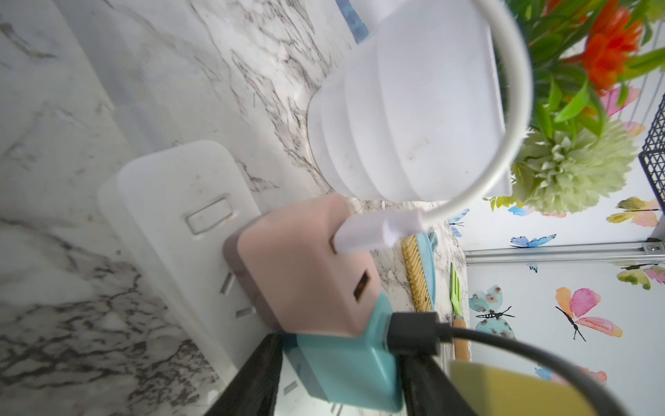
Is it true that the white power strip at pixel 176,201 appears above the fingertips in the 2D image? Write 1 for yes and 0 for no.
1.
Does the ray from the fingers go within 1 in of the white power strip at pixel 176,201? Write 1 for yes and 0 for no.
0
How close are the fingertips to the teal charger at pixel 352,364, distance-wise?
Approximately 0.6 in.
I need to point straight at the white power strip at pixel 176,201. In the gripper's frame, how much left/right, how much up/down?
2.6 in to the left / 1.9 in up.
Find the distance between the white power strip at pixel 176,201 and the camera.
Approximately 3.8 in.
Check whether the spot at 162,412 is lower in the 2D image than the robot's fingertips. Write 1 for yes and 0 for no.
1.
